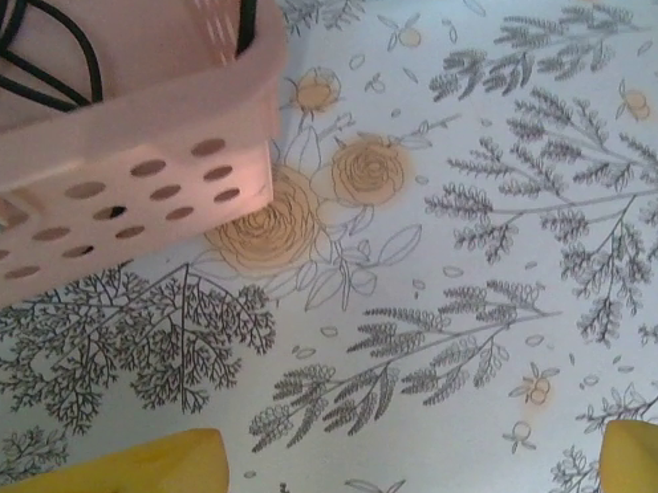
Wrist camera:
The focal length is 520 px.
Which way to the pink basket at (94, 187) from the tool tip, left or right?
Going by the photo, left.

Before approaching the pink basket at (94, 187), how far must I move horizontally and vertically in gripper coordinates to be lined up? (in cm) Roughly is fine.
It's 7 centimetres to the left and 4 centimetres up.

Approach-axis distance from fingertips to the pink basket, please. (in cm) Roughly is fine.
Approx. 5 centimetres.

